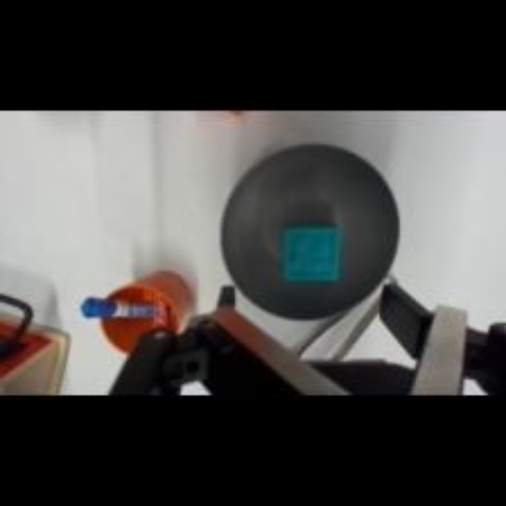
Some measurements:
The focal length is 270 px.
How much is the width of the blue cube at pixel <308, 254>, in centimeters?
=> about 5.5 cm
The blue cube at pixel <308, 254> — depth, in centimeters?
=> about 27.9 cm
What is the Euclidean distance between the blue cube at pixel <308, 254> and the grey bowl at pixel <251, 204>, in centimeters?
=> about 8.3 cm
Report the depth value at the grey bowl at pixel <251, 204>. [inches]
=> about 11.9 in
